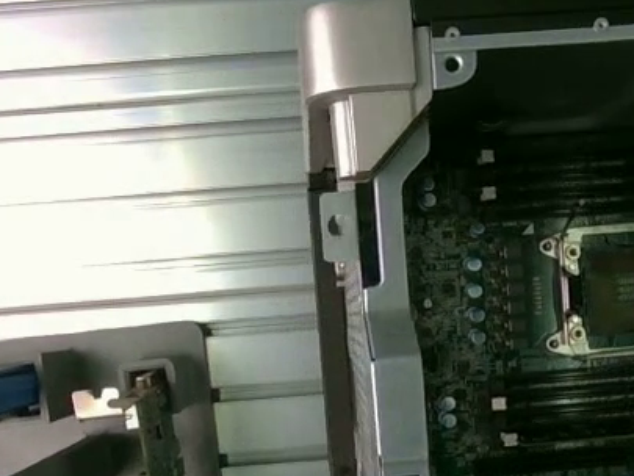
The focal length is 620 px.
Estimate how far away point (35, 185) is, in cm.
36.6
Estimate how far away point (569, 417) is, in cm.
35.2
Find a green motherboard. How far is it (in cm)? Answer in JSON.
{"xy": [633, 434], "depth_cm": 35.3}
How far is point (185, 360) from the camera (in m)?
0.36
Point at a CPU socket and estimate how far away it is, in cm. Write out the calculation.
Position in the image: (630, 281)
Edge pixels: (620, 225), (629, 353)
Size in pixels = √((629 - 620)² + (353 - 225)²) = 128 px
Real size ≈ 7.4 cm
Distance from the camera = focal length × real size / size in pixels = 620 × 7.4 / 128 = 35.8 cm
